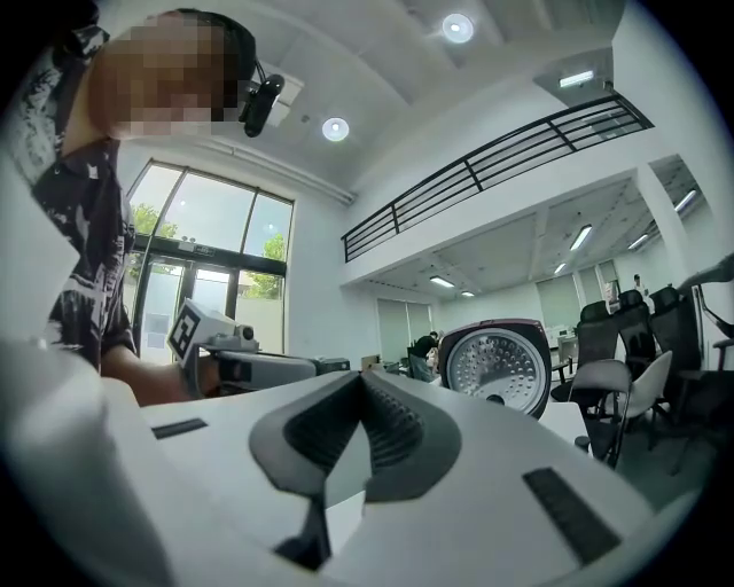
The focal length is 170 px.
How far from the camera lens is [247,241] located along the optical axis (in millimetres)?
3036

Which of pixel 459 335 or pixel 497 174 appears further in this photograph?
pixel 497 174

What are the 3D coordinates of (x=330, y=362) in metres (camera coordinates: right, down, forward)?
(-0.535, 1.161, 2.548)

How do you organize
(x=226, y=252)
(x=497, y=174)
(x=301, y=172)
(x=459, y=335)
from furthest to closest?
(x=301, y=172)
(x=226, y=252)
(x=497, y=174)
(x=459, y=335)

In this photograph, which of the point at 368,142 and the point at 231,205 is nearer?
the point at 231,205

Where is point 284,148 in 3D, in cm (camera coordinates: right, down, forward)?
(-206.8, -361.7, 350.9)

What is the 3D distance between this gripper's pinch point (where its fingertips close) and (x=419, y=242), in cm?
269.6

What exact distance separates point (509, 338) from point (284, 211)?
4.60 m

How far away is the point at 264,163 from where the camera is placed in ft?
9.82

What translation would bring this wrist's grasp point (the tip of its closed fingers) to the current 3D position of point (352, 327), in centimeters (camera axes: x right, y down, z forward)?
(-29.0, 86.8, 392.1)

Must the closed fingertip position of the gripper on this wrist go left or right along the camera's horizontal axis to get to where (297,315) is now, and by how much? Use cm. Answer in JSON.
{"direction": "left", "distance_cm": 130.2}

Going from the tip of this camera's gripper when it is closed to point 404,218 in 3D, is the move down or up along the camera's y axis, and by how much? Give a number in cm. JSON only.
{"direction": "up", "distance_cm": 138.8}

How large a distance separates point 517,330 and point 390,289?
5136mm

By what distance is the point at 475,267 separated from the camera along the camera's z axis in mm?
3938

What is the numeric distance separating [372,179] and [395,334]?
4430 mm

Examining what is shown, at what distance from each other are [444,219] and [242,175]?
163.83 inches

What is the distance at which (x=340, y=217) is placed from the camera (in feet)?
15.09

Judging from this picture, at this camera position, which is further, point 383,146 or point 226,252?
point 383,146

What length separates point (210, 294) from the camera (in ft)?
7.86

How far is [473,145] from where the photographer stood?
84.87 inches

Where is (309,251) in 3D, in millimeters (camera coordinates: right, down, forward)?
(-1251, -823, 3716)

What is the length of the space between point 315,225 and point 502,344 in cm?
432.4

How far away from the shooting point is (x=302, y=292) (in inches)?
133.24

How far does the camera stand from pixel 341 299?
4.00m

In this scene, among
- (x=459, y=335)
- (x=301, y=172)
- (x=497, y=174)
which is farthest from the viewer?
(x=301, y=172)

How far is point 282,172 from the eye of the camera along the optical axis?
10.864ft

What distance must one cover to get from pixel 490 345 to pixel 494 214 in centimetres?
220.4
